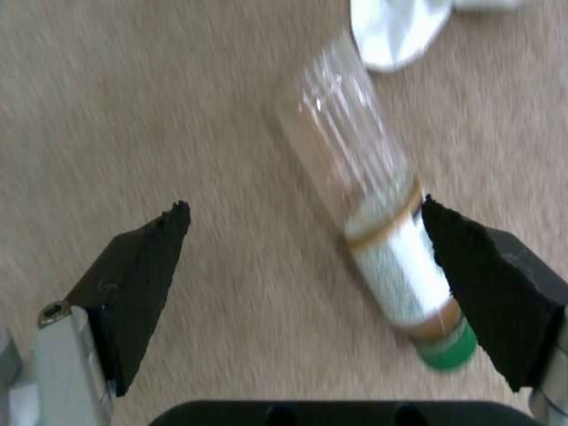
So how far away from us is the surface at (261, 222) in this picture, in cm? 20.4 cm
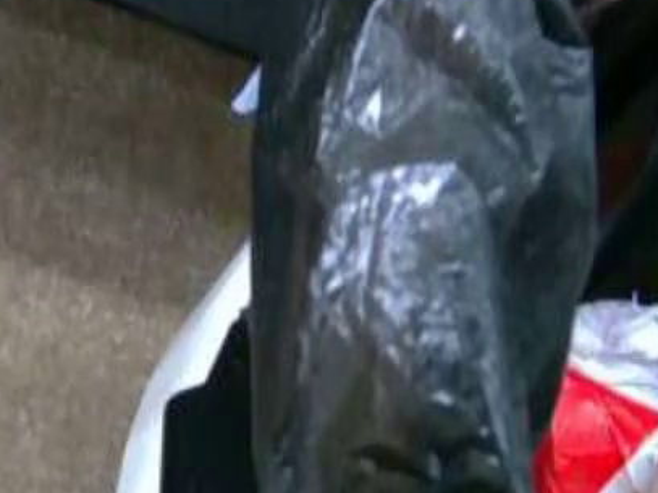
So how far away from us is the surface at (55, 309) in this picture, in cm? 42.0 cm
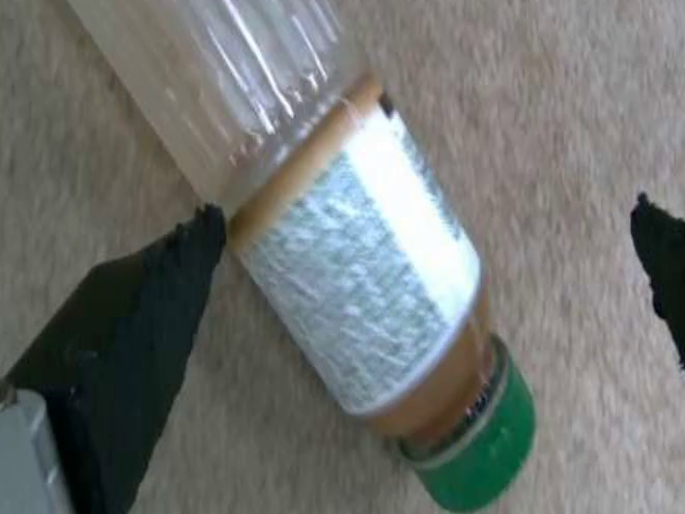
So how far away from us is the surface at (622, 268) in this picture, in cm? 20.6 cm
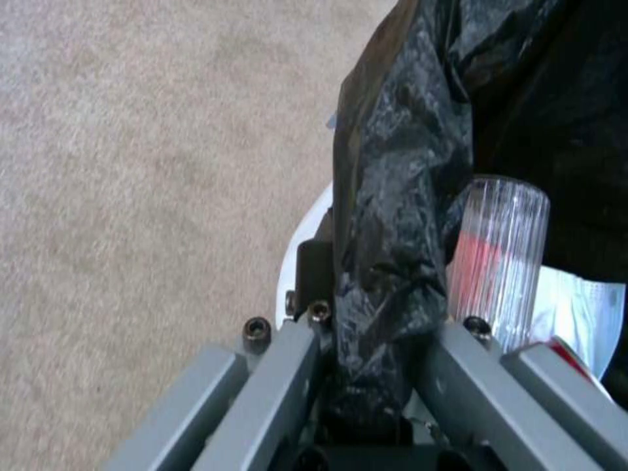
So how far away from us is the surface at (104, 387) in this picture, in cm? 33.2 cm
